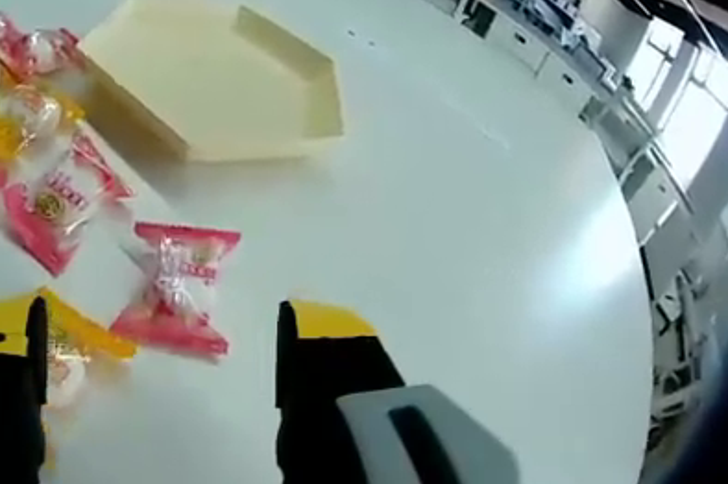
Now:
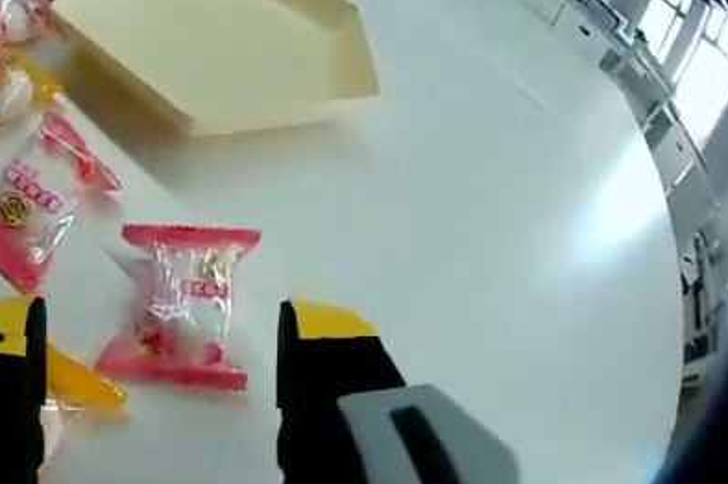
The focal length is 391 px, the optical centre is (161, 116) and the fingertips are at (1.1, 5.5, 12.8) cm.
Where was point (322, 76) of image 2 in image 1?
[298, 118]
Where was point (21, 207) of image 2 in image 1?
[56, 205]
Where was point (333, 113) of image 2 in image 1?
[305, 149]
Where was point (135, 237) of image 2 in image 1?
[145, 232]
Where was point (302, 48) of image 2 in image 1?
[282, 94]
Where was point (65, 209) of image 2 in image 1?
[89, 209]
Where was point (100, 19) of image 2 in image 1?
[114, 58]
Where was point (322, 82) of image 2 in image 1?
[298, 123]
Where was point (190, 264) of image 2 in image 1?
[187, 255]
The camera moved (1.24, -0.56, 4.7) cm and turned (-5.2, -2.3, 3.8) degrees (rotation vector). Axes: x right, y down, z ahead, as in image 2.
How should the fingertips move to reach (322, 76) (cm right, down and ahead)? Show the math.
Match in image 1: (298, 118)
Lens distortion: small
Without the rotation = (298, 118) rotated by (5.2, 2.3, -3.8) degrees = (315, 72)
Disparity in x = 315 - 322 = -7 px, too small to triangulate
Depth by eye ≈ 23.6 cm
Right of the camera ≈ 10.4 cm
Down from the camera ≈ -2.6 cm
From the fingertips = (right, down, depth) - fingertips = (10.4, -2.6, 23.6) - (1.1, 5.5, 12.8) = (9.3, -8.1, 10.8) cm
If I closed now, would that point be between the fingertips? no
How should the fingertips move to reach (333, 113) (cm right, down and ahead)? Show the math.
Match in image 1: (305, 149)
Lens distortion: too large to triangulate
Depth by eye ≈ 18.9 cm
Right of the camera ≈ 8.9 cm
Down from the camera ≈ -0.2 cm
From the fingertips = (right, down, depth) - fingertips = (8.9, -0.2, 18.9) - (1.1, 5.5, 12.8) = (7.8, -5.7, 6.1) cm
If I closed now, would that point be between the fingertips? no
